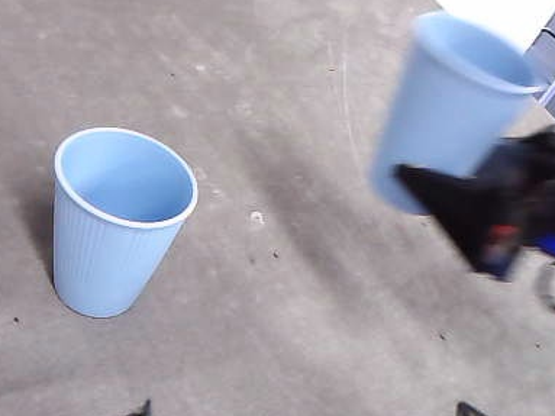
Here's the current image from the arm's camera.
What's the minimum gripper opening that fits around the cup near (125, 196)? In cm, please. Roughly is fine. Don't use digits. eight centimetres
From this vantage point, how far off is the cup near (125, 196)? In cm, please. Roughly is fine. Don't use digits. forty-four centimetres
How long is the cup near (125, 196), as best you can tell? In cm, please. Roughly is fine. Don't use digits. twelve centimetres
